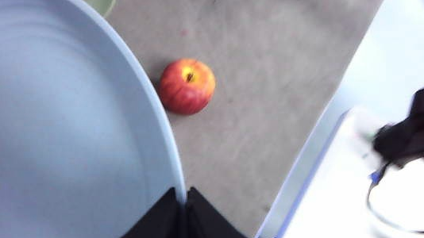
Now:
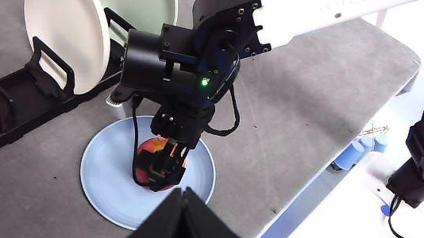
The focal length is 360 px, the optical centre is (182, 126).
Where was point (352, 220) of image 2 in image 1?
[343, 199]
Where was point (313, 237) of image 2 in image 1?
[309, 229]
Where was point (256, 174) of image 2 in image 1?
[241, 166]
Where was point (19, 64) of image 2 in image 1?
out of view
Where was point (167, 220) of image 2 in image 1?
on the gripper
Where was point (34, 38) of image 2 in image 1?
out of view
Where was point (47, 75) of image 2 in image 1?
out of view
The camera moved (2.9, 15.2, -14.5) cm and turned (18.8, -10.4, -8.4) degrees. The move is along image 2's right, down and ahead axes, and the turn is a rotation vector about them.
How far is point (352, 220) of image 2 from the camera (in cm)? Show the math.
Same point in image 1: (343, 199)
Lens distortion: small
Corrected for the turn = (343, 199) rotated by (-18.8, 10.4, 8.4) degrees = (438, 391)
Shift in y = 391 - 220 = 171 px
Pixels from centre = 391 - 126 = 265 px
Depth = (focal length × move down - pixels from centre × move ahead) / shift = (360 × 15.2 - 265 × (-14.5)) / 171 = (5472 - (-3842.5)) / 171 = 9314.5 / 171 = 54.5 cm
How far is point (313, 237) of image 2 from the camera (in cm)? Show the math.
Same point in image 1: (309, 229)
Lens distortion: small
Corrected for the turn = (309, 229) rotated by (-18.8, 10.4, 8.4) degrees = (390, 424)
Shift in y = 424 - 237 = 187 px
Pixels from centre = 424 - 126 = 298 px
Depth = (focal length × move down - pixels from centre × move ahead) / shift = (360 × 15.2 - 298 × (-14.5)) / 187 = (5472 - (-4321)) / 187 = 9793 / 187 = 52.4 cm
